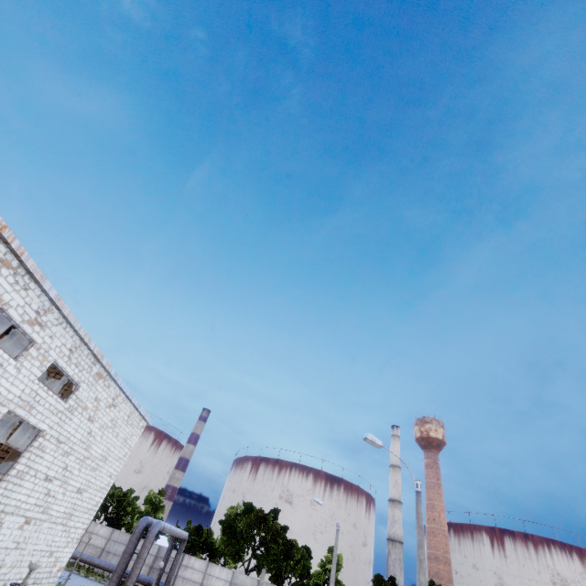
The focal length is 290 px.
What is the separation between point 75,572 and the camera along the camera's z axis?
2834 cm

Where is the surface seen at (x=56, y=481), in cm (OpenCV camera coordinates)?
(-1339, 1065, 1658)

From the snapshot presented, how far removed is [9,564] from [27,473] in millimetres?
4832

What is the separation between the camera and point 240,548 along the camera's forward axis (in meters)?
33.8

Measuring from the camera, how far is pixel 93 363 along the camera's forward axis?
17.3 m

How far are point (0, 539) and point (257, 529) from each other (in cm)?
2773

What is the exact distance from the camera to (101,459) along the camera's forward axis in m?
20.1

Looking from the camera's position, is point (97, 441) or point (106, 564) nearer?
point (97, 441)

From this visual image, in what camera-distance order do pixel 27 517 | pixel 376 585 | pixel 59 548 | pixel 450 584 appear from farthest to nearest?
pixel 450 584
pixel 376 585
pixel 59 548
pixel 27 517

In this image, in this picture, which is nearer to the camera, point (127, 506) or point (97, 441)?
point (97, 441)

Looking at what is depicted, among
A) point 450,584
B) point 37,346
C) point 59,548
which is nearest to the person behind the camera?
point 37,346

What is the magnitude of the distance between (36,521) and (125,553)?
24.2 feet

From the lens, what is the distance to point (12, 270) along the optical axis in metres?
11.7

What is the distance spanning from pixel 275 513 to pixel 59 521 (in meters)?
28.3

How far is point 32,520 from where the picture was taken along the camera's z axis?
1557 cm

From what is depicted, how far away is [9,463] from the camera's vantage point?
14281 mm

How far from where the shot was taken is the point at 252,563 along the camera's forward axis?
259ft

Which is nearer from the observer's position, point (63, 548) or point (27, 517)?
point (27, 517)

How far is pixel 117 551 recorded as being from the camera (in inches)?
1273

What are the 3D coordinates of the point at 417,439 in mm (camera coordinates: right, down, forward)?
(32339, 38025, 75812)

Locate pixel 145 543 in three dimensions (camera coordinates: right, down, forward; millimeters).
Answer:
(-10346, 17521, 20500)

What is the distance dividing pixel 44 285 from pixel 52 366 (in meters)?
8.29

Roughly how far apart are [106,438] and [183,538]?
55.8 feet
